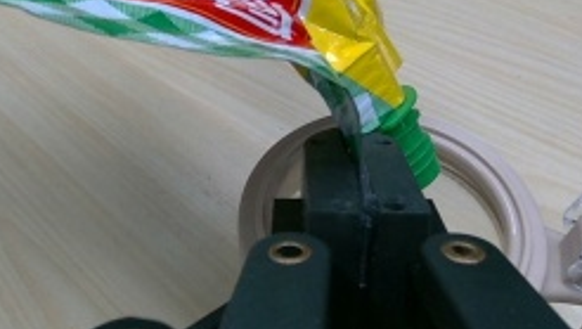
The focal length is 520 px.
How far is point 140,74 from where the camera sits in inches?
12.89

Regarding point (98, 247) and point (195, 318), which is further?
point (98, 247)

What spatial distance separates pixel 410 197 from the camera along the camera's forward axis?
0.274 feet

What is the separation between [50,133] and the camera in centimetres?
29.2

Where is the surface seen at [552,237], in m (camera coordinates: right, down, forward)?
(0.067, 0.019, 0.132)

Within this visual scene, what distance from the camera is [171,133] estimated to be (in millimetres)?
290

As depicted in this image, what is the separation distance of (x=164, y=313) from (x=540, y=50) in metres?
0.286

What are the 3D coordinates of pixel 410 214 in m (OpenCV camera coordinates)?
(0.018, 0.008, 0.079)

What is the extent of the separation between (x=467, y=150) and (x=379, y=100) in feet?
0.174

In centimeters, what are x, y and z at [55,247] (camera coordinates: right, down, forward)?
(-10.8, 3.8, 24.0)

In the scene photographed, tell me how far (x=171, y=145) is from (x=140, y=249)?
2.64 inches

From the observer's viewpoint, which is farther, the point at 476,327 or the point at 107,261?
the point at 107,261

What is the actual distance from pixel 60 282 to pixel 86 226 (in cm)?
3.0

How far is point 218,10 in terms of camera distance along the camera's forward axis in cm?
8.7

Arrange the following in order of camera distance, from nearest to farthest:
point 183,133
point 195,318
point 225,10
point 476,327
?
point 476,327, point 225,10, point 195,318, point 183,133

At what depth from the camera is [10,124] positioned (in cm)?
29.8

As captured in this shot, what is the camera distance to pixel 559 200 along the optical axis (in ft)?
0.828

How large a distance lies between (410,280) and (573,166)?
23.0cm

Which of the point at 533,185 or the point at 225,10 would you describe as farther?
the point at 533,185

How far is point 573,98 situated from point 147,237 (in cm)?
25.6

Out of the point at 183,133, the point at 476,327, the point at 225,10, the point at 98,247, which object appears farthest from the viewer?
the point at 183,133

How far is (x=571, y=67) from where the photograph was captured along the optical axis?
325 mm

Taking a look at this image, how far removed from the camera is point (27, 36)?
1.178 feet
